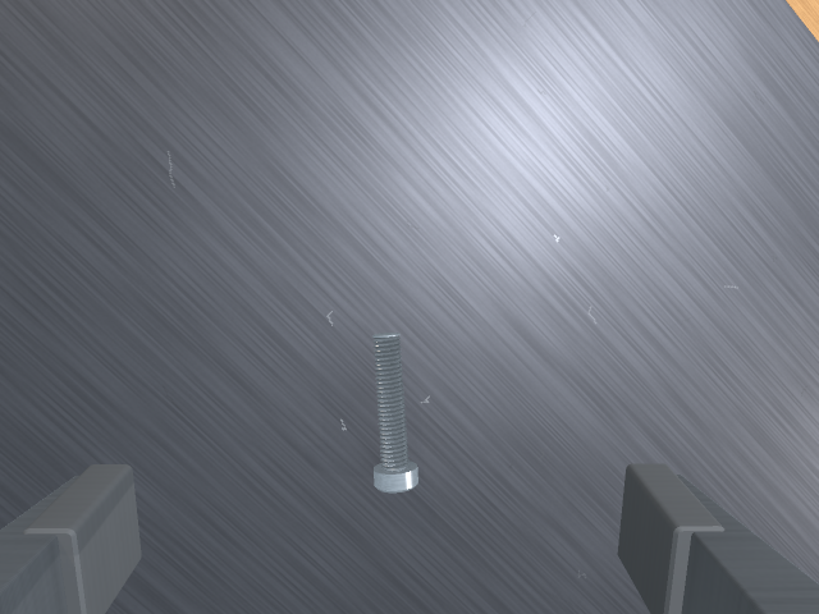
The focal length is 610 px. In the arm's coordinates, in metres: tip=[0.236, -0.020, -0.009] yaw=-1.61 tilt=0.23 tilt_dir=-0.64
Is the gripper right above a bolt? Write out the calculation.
Bolt: at (392, 418)
Where the gripper would land: (358, 426)
Gap right in the picture: about 0.009 m
Gap up in the picture: about 0.003 m
Picture right, in the arm's axes = (cos(yaw), sin(yaw)) = (cos(-1.61), sin(-1.61)) = (-0.039, -0.999)
Picture up, in the arm's axes = (-sin(yaw), cos(yaw)) = (0.999, -0.039)
Move = gap right * picture right + gap up * picture up = 0.009 * (-0.039, -0.999) + 0.003 * (0.999, -0.039) = (0.003, -0.009) m
New position = tip + move = (0.236, -0.020) + (0.003, -0.009) = (0.239, -0.029) m
Length of the move = sqrt(0.003^2 + (-0.009)^2) = 0.009 m
Lined up (within 0.02 m)? 0.009 < 0.02, so yes
